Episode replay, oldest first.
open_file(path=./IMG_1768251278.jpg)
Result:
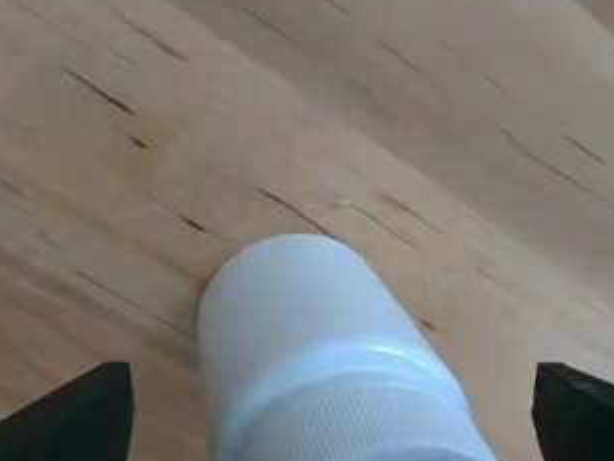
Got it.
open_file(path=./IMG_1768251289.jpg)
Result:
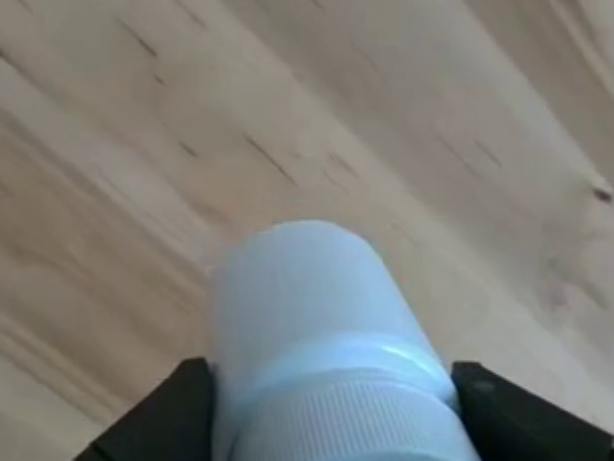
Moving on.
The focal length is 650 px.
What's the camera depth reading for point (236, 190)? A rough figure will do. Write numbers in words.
One hundred eighty-two millimetres.
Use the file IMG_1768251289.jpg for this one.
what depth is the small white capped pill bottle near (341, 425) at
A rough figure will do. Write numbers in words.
Seventy-five millimetres.
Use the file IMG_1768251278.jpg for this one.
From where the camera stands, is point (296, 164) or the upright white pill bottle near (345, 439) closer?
The upright white pill bottle near (345, 439).
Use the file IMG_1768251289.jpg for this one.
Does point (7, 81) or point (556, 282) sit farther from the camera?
Point (556, 282).
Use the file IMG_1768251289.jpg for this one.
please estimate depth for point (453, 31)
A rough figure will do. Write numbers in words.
One hundred seventy-seven millimetres.
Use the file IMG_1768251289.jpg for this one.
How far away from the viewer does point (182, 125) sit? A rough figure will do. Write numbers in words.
One hundred seventy-three millimetres.
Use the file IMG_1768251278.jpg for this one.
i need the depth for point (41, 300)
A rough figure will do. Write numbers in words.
One hundred thirty millimetres.
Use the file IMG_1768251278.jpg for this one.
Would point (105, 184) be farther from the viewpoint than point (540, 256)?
No.
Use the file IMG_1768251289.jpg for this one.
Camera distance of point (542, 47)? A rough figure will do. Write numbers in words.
One hundred eighty-four millimetres.
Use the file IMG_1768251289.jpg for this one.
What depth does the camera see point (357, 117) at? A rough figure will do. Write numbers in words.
One hundred eighty-one millimetres.
